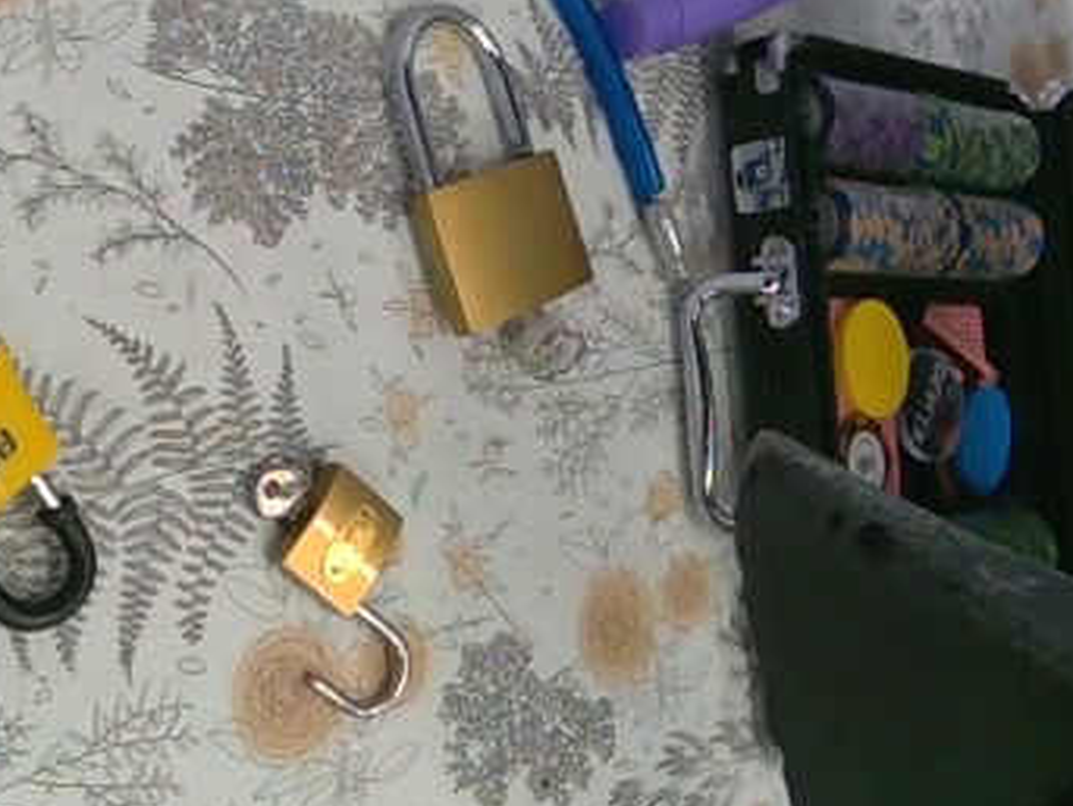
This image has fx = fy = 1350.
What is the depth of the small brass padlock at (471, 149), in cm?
47.7
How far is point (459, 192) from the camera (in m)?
0.45
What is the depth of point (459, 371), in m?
0.46
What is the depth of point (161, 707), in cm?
38.2
